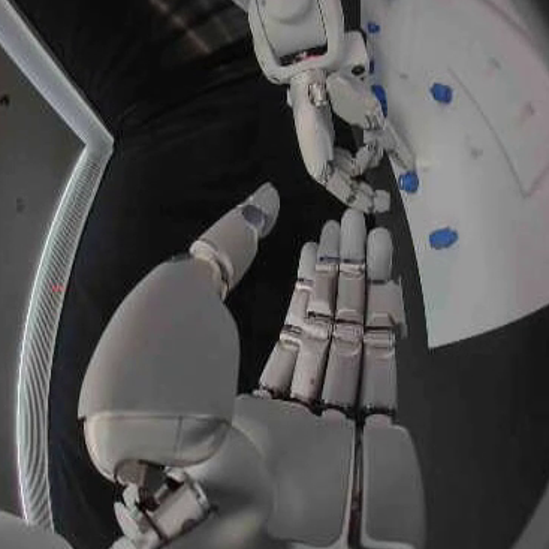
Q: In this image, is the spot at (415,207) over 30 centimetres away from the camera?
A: Nope.
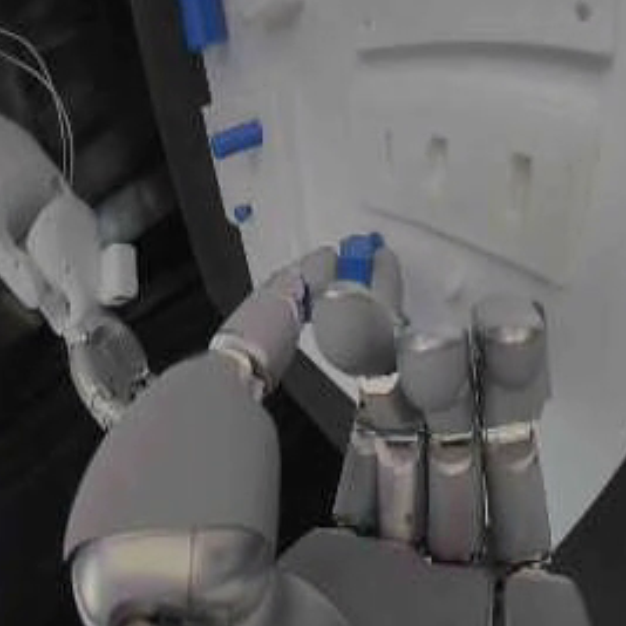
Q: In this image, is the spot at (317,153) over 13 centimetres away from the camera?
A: Yep.
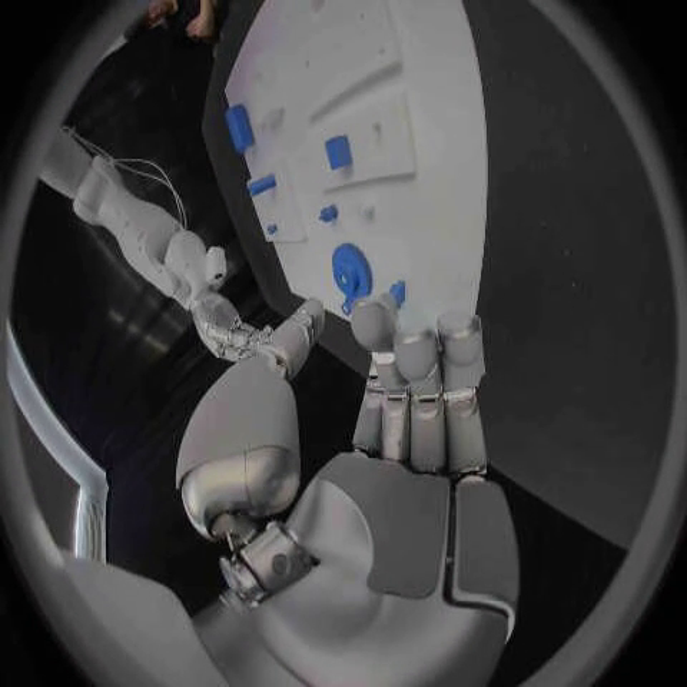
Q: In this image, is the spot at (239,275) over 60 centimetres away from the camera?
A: Yep.
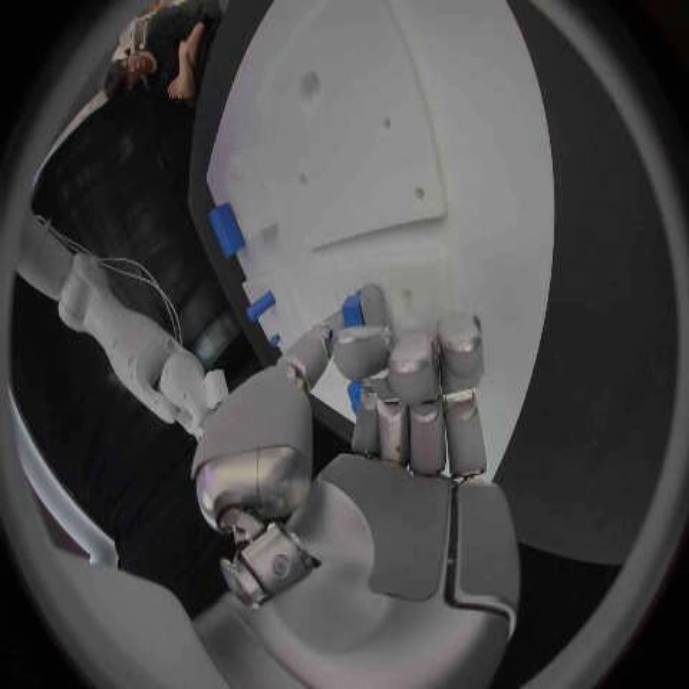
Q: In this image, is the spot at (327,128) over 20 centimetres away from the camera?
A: Nope.
